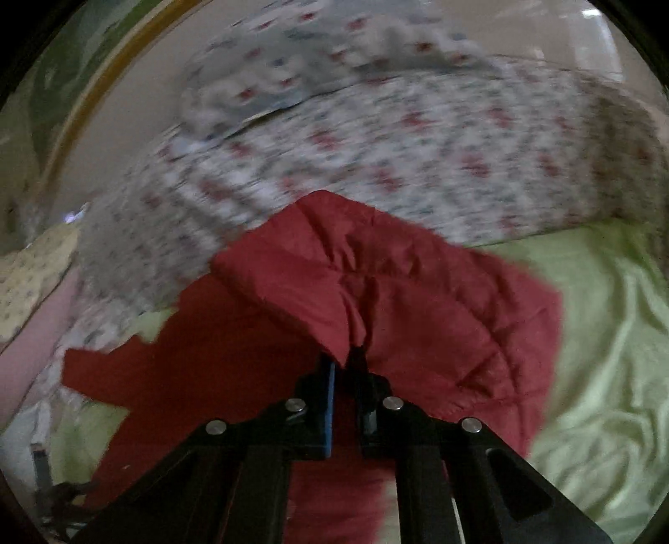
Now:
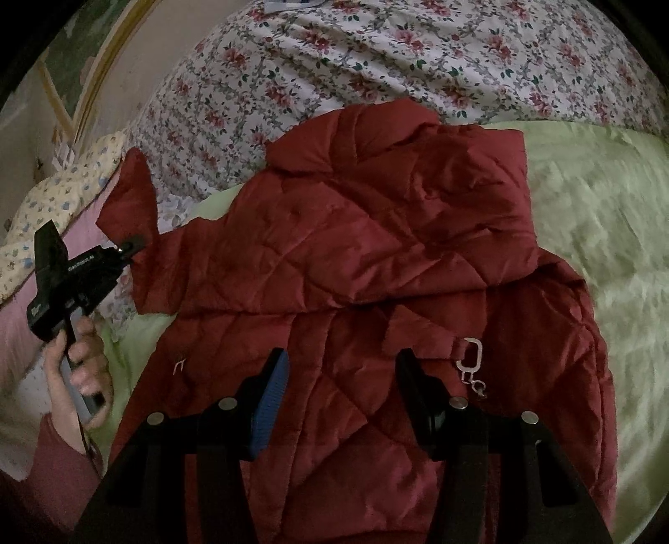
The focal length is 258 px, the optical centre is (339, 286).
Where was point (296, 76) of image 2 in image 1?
[199, 225]
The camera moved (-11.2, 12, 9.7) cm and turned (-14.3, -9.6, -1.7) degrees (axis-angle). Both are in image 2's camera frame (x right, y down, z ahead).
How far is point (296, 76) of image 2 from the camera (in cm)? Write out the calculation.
Same point in image 1: (199, 225)
Lens distortion: too large to triangulate
Depth ~ 31.0 cm
